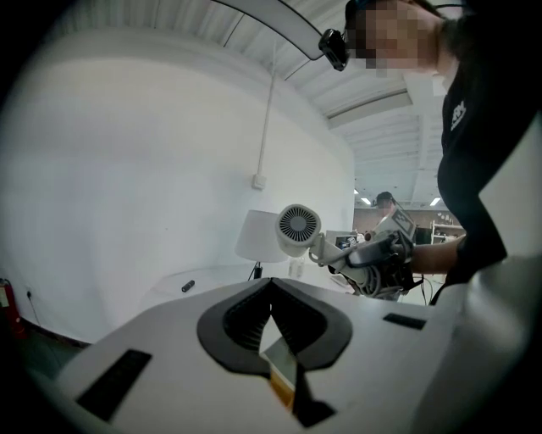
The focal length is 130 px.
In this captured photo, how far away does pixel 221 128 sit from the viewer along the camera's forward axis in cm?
71.3

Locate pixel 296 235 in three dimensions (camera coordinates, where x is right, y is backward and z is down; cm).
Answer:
(3.8, -19.1, 2.9)

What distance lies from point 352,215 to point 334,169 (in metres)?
0.93

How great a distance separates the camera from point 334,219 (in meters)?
1.57

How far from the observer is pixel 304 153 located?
1.19 metres

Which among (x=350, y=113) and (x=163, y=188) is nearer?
(x=163, y=188)

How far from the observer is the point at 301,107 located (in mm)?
1170

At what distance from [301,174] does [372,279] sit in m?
1.13

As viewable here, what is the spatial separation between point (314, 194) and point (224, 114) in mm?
1077

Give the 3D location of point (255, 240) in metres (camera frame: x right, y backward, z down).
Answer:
(-0.056, -0.425, 0.081)

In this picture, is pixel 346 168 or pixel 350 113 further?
pixel 346 168

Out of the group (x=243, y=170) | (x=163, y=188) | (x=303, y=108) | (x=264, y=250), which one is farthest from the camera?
(x=303, y=108)

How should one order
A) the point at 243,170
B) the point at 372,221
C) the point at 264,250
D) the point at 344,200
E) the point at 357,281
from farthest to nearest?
the point at 372,221 → the point at 344,200 → the point at 243,170 → the point at 264,250 → the point at 357,281

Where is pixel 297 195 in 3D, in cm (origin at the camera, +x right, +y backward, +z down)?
(23.6, -114.0, -19.3)

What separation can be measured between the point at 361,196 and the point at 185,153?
5.15m

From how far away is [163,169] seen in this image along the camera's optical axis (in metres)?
0.54

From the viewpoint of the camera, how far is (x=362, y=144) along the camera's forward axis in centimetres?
192.8

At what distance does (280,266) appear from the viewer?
2.982ft

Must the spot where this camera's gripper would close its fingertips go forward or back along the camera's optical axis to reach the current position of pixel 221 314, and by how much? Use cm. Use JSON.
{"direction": "back", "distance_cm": 5.9}

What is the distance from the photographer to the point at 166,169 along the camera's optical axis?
21.82 inches

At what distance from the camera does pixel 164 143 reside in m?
0.53

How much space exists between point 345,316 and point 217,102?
1130mm

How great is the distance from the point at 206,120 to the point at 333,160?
154.8 centimetres

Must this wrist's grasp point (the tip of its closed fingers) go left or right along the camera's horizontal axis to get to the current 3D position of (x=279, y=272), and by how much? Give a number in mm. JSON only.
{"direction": "right", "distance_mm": 39}

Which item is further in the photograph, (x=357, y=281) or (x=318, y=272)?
(x=318, y=272)

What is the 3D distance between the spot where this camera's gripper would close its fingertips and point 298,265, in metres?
0.44

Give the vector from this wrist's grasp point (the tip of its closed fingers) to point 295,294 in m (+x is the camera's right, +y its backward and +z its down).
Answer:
(0.008, 0.033, -0.001)
